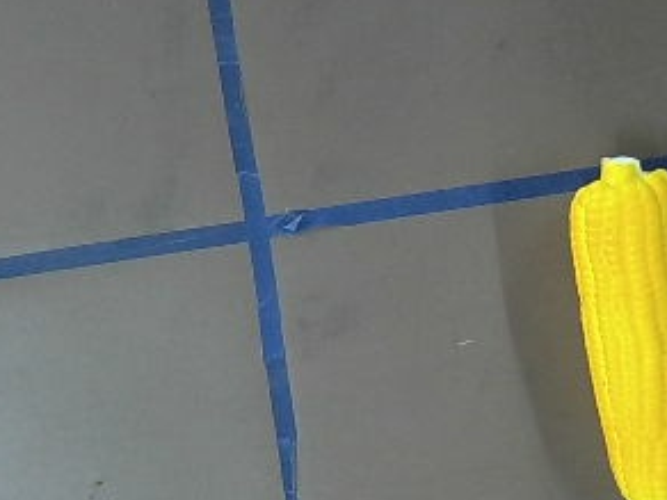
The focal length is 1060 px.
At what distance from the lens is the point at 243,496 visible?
1.654 feet

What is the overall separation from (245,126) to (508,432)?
191 millimetres

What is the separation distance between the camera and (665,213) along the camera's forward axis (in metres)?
0.462

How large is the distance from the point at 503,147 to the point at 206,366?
0.565 feet

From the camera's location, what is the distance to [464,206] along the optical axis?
0.499 meters

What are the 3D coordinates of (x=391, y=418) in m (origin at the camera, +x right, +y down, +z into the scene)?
(0.028, 0.081, 0.505)

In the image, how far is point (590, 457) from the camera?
0.511 metres

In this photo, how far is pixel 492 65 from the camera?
1.624 ft

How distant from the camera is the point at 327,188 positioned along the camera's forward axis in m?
0.496

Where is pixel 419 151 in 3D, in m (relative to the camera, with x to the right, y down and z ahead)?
(0.039, -0.045, 0.496)

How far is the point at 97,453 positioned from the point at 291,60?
0.206 m

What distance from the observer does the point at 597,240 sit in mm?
463

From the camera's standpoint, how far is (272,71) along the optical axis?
49.1 cm

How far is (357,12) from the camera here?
490mm

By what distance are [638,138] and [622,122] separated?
1.1 centimetres

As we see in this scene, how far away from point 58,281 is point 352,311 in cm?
13.9

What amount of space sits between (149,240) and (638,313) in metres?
0.222

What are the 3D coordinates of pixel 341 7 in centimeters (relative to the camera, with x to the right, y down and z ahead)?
(0.3, -10.9, 49.0)
